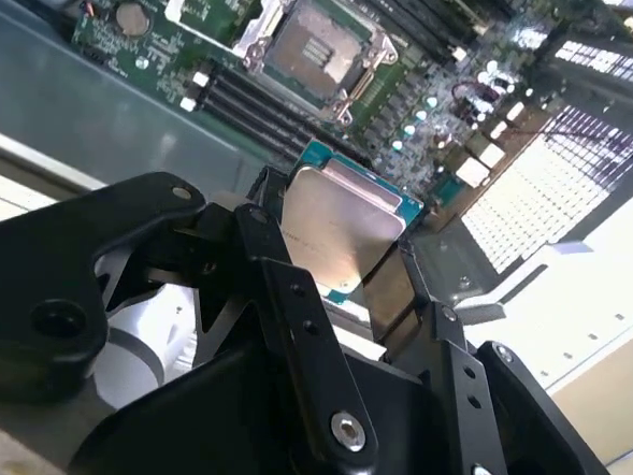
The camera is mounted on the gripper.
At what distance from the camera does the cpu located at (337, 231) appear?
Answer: 141 mm
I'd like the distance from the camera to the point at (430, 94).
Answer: 326 mm
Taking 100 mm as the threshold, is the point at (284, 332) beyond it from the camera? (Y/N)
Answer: N
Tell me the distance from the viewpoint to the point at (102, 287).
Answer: 81 mm
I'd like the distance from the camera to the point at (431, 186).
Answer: 370 mm
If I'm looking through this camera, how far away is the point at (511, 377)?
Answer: 103 mm
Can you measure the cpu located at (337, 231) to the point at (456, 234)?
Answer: 219 mm
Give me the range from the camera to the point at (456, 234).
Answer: 334 mm
